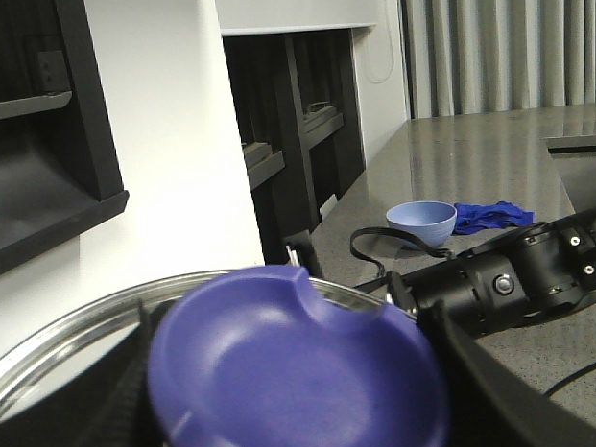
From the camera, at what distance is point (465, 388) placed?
81 millimetres

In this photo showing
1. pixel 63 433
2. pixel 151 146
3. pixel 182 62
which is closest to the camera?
pixel 63 433

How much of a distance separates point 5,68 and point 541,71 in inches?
97.27

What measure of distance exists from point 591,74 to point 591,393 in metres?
2.123

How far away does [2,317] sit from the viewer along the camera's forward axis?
0.459 m

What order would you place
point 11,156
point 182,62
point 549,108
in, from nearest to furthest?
point 11,156
point 182,62
point 549,108

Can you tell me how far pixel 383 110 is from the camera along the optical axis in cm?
260.5

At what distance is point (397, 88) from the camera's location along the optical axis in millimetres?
2544

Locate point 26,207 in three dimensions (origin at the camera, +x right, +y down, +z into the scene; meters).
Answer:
(-0.242, -0.014, 0.425)

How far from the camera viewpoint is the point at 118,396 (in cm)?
7.3

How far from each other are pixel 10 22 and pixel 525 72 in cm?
241.1

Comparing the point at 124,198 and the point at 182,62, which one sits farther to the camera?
the point at 182,62

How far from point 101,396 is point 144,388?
0.011 metres

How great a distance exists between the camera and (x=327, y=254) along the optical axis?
1056mm

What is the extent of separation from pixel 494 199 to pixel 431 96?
4.932 feet

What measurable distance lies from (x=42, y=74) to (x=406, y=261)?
2.427 ft

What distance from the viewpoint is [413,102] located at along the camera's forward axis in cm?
260.2

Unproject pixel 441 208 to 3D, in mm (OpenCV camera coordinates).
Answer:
(312, -33, 1026)

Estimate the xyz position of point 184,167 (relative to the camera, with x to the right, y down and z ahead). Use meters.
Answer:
(-0.171, -0.085, 0.710)

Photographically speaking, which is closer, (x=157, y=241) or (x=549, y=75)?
(x=157, y=241)

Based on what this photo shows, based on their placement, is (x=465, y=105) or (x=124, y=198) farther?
(x=465, y=105)

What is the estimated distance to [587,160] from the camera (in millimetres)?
1682

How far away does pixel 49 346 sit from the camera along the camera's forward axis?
16.1cm
